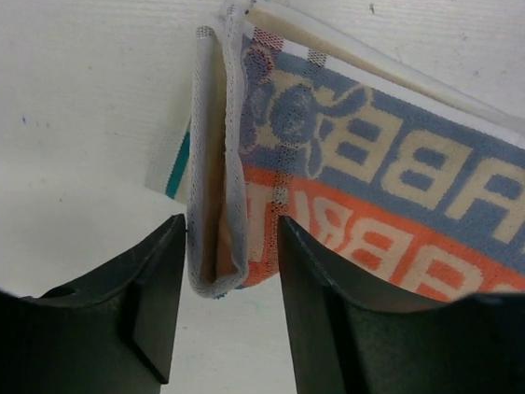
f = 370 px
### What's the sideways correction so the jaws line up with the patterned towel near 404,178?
Right 3.9 in

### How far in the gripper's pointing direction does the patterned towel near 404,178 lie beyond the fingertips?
2.1 in

